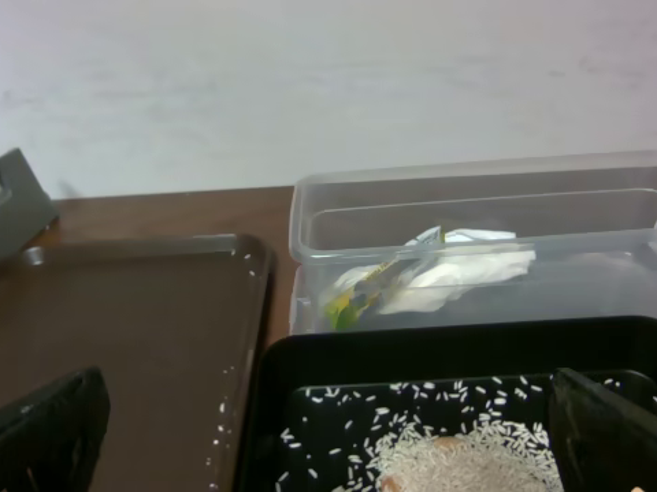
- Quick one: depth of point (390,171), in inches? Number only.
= 14.8
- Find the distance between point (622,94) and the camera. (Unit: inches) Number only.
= 21.4
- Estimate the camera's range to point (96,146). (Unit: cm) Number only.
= 58.9
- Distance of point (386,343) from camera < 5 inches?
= No
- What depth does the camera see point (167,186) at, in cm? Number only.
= 61.6
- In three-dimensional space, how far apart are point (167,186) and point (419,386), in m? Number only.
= 0.462
